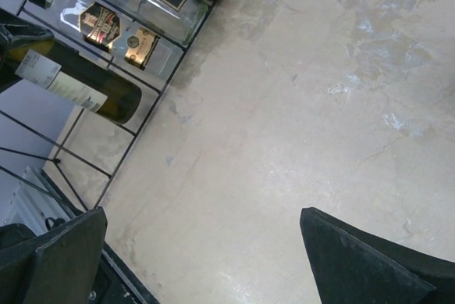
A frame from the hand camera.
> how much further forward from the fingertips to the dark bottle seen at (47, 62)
About 33.0 cm.
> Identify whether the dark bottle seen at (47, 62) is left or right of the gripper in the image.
Hmm, left.
